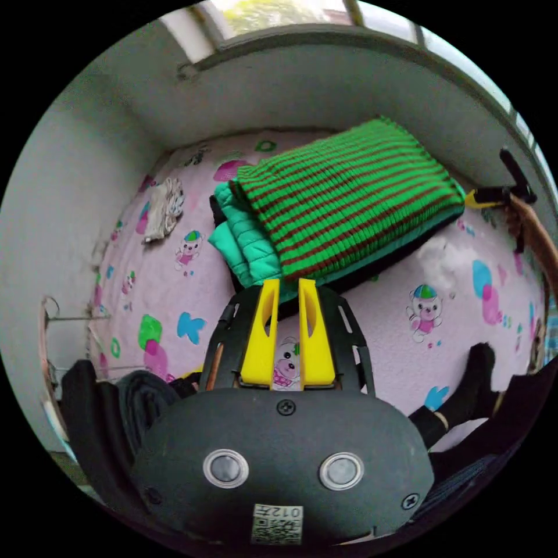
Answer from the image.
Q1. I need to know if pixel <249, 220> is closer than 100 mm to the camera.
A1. No

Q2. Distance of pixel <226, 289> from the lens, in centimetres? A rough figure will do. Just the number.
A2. 33

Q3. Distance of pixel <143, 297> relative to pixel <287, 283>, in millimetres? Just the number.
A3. 458

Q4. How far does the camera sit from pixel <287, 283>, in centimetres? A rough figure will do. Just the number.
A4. 18

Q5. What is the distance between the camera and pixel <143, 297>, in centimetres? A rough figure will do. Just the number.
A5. 38

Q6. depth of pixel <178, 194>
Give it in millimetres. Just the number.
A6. 441

